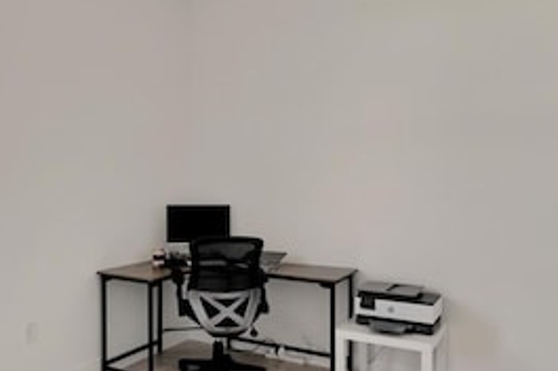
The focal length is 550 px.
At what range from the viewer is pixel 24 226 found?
311cm

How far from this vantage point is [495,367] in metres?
3.68

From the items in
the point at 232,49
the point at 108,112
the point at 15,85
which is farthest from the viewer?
the point at 232,49

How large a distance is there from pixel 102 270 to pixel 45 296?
0.50 m

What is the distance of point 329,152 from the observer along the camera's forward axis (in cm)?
411

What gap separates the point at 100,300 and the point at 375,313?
72.2 inches

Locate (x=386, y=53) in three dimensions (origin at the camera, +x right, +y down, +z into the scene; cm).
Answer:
(71, -92, 392)

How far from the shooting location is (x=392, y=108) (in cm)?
391

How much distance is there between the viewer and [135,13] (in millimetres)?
3998

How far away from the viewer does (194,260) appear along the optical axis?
3450 millimetres

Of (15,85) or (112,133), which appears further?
(112,133)

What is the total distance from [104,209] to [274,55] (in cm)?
177

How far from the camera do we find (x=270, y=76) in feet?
14.1

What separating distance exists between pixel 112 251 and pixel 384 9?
258cm

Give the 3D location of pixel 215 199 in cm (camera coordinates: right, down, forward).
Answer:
(-56, 11, 452)

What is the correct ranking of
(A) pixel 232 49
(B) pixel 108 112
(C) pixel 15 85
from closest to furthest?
(C) pixel 15 85
(B) pixel 108 112
(A) pixel 232 49

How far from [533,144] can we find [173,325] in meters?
2.92

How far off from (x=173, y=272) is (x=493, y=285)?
6.66 feet

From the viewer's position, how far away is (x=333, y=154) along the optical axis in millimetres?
4099

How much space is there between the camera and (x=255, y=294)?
3.53 metres

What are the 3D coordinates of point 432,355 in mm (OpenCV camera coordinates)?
(866, 995, 3446)

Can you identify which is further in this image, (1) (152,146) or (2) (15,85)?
(1) (152,146)

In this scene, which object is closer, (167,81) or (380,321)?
(380,321)
